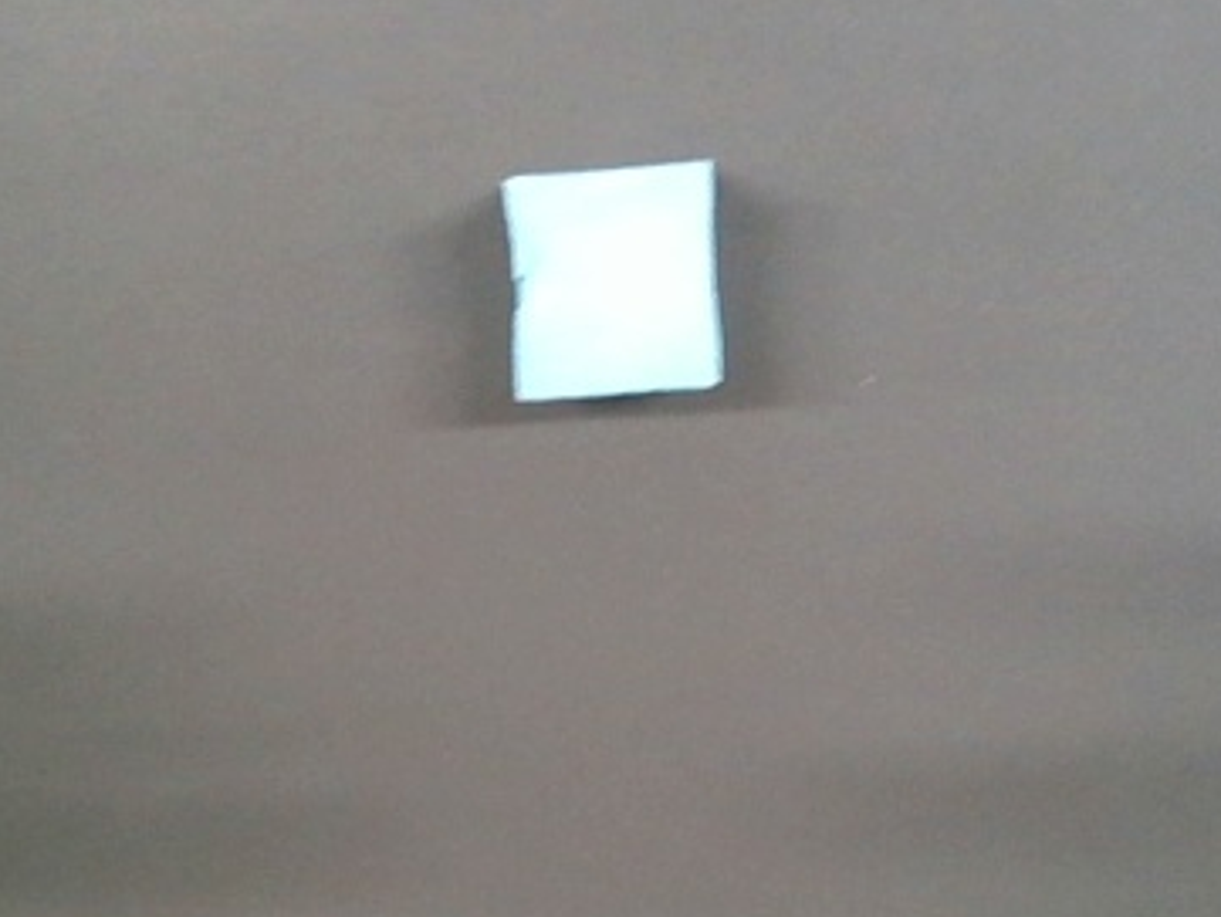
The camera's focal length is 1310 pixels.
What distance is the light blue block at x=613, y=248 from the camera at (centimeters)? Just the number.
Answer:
37.8
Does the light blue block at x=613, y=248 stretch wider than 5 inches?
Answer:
Nope
